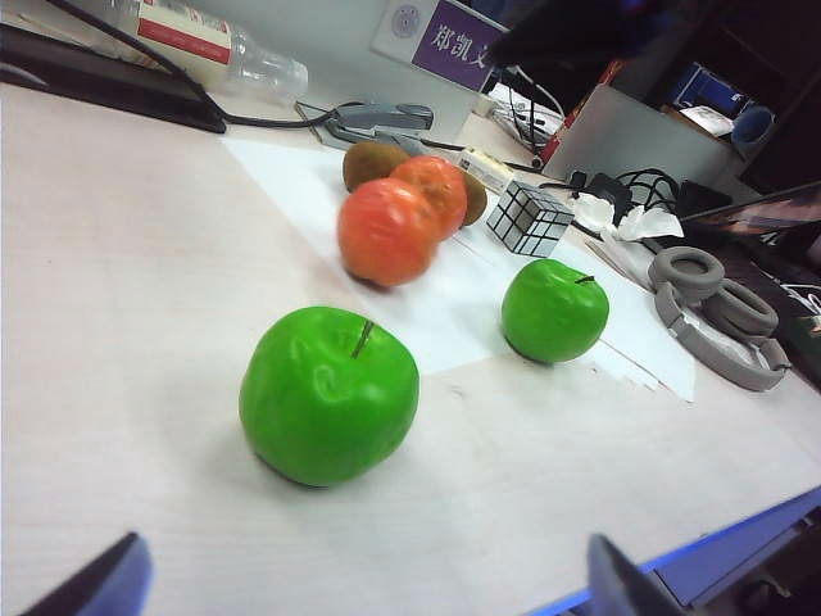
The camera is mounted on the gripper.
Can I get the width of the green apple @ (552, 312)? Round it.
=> 8 cm
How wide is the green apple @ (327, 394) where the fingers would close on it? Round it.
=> 8 cm
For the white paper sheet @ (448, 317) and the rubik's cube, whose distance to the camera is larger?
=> The rubik's cube
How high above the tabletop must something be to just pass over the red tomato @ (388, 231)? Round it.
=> 7 cm
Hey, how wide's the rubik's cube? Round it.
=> 8 cm
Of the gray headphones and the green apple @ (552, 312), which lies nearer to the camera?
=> The green apple
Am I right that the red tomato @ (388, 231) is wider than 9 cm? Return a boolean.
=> False
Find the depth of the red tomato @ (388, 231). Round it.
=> 39 cm
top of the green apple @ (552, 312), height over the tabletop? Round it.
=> 7 cm
